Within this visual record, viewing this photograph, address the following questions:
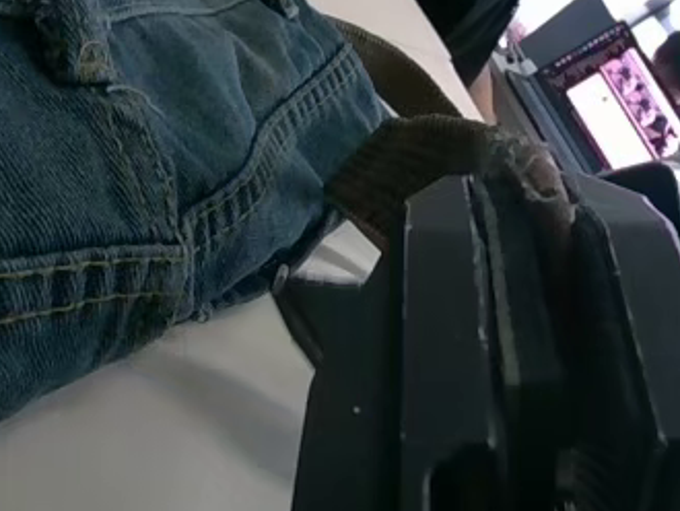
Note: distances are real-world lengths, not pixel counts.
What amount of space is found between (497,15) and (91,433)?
942 millimetres

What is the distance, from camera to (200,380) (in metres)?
0.217

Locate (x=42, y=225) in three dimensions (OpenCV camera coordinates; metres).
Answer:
(-0.051, -0.006, 0.149)

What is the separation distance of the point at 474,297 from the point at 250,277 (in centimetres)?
17.7

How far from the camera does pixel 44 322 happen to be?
149mm

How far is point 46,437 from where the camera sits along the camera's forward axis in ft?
0.553

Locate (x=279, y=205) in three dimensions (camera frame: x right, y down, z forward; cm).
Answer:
(-1.8, -1.6, 25.1)

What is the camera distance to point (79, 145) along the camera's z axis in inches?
6.45

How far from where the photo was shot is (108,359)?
0.176 metres

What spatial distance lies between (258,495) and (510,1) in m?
0.929

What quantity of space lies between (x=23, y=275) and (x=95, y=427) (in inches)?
1.95

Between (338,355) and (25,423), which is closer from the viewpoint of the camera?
(338,355)

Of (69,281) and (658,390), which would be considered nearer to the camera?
(658,390)

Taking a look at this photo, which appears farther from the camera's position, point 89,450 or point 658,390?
point 89,450

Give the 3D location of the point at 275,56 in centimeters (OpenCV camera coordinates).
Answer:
(-2.3, -7.2, 29.5)

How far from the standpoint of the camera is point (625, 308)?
6.4 centimetres

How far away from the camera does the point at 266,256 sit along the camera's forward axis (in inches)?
9.49

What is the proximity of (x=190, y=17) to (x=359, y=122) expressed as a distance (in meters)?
0.102

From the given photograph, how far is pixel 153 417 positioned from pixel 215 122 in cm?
7.7

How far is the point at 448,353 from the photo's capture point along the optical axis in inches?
2.53

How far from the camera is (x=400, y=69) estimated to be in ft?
1.504
